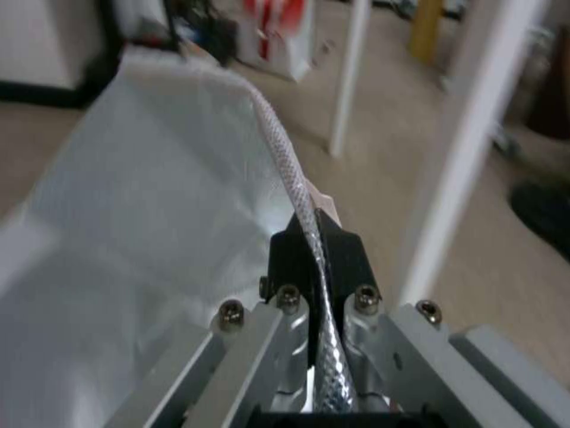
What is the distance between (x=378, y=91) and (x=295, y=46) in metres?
0.39

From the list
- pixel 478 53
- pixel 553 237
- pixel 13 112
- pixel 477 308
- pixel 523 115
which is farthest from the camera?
pixel 523 115

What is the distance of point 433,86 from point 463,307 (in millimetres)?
1104

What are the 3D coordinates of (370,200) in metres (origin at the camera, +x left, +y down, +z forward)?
(-0.212, -0.026, 0.735)

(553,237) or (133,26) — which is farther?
(133,26)

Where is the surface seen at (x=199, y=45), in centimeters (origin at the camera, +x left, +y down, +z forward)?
(34.4, -49.9, 113.4)

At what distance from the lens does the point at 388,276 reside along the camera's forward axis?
574mm

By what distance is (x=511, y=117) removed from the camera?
121.5 cm

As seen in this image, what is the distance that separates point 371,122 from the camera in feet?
3.40

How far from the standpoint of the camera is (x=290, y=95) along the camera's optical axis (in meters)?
1.11

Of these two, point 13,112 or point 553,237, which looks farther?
point 13,112

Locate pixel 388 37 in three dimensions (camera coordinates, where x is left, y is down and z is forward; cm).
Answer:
(-66.9, -87.6, 190.4)

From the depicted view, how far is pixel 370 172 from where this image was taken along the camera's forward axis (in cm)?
82.5

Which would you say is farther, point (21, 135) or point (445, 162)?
point (21, 135)

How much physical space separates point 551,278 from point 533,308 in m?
0.11

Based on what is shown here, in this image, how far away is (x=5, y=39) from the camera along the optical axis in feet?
2.62

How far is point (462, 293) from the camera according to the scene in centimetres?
56.3

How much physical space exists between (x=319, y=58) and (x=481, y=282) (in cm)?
111.9

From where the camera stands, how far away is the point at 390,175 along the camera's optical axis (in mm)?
827

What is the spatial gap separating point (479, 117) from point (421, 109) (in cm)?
104.5

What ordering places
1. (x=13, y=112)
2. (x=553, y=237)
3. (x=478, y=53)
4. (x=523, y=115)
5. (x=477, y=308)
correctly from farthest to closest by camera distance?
1. (x=523, y=115)
2. (x=13, y=112)
3. (x=553, y=237)
4. (x=477, y=308)
5. (x=478, y=53)

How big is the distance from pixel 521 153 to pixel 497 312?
2.299 ft

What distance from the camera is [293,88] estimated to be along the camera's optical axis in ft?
3.79
